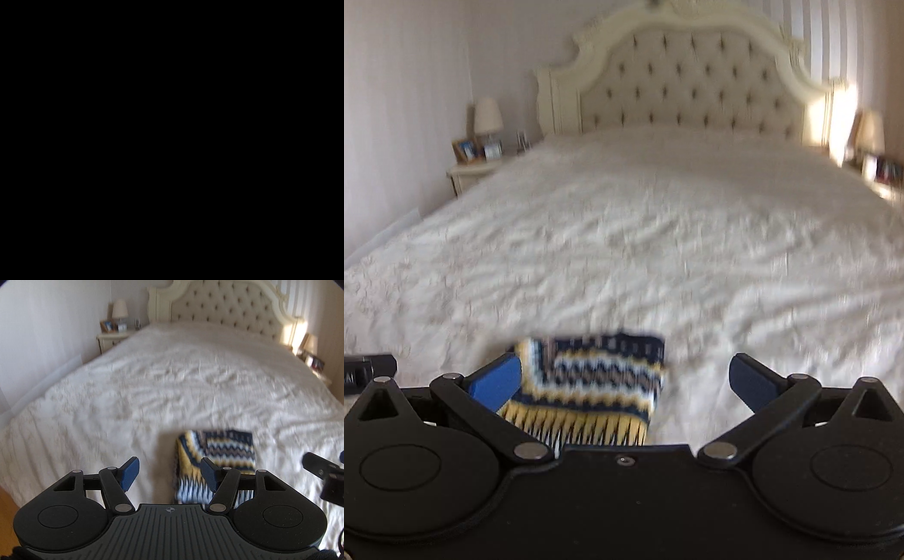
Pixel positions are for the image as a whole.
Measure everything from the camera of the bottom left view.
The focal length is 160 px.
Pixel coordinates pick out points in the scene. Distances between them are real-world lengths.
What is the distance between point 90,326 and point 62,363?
0.571 meters

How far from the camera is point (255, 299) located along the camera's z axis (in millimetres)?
1134

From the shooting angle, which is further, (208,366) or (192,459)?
(208,366)

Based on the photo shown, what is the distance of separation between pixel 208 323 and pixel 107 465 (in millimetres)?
1627

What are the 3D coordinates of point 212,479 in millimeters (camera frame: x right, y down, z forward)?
(29, 39, 102)

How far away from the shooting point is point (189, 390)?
2.027ft

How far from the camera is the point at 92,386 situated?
0.585 metres

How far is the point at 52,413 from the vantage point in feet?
1.463

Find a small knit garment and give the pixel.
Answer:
(217, 459)

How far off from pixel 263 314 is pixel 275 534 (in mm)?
1985

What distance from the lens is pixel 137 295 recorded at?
1.452 m

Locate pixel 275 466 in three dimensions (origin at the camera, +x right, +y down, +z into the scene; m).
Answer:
(0.302, 0.124, 0.375)

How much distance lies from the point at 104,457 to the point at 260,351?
1376 millimetres

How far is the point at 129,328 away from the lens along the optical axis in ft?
5.574

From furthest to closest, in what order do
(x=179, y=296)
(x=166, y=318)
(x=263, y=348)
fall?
(x=166, y=318) > (x=179, y=296) > (x=263, y=348)

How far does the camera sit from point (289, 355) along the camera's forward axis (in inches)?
43.82

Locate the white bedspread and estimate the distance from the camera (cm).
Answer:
(150, 392), 59.4 cm

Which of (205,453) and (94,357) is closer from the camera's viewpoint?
(205,453)

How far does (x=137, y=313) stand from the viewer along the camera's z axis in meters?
1.631
